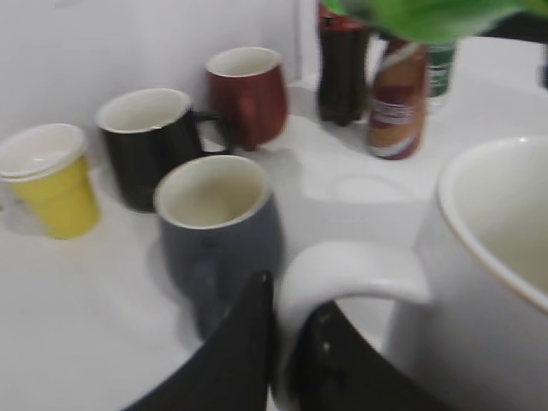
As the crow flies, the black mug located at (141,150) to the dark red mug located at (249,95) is 0.128 m.
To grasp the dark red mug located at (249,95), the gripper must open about 0.087 m.
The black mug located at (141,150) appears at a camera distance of 0.362 m.
